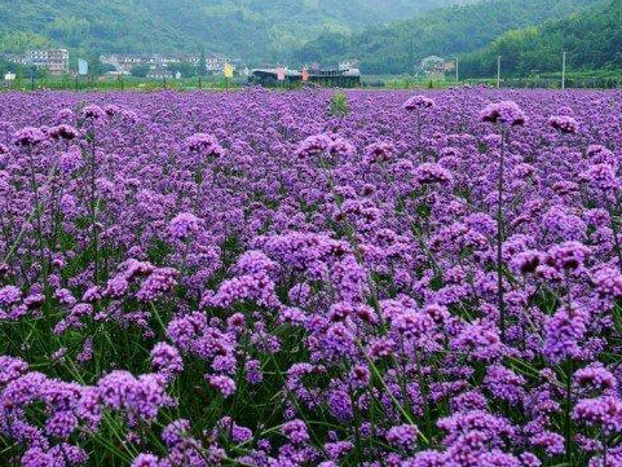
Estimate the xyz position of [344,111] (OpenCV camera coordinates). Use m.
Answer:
(0.78, -3.21, 18.68)

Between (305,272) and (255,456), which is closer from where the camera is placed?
(255,456)

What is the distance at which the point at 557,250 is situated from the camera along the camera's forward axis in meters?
3.40

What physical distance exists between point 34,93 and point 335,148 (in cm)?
3041

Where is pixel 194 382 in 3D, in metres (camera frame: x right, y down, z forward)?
(-0.82, 1.01, 4.84)

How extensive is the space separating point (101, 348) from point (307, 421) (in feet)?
4.88

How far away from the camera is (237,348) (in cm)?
448

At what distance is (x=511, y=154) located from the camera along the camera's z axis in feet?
33.6

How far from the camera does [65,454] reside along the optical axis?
10.1ft

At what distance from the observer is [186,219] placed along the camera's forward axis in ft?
14.9

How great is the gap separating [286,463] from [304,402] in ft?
4.82

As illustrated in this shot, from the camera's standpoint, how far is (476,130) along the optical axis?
566 inches

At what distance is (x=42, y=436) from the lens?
3387 millimetres

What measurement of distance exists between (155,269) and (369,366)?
4.20ft

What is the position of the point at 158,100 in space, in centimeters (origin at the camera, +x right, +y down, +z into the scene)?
(-535, -465, 2371)

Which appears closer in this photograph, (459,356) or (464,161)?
(459,356)

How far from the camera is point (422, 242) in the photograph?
5906mm

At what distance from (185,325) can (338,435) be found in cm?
119

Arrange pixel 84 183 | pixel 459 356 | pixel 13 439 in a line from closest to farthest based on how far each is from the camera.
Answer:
pixel 13 439 → pixel 459 356 → pixel 84 183

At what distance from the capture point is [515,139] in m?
12.1

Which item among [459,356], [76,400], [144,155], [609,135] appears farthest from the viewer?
[609,135]

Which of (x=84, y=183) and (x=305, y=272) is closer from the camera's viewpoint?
(x=305, y=272)

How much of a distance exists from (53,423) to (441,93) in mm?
26658
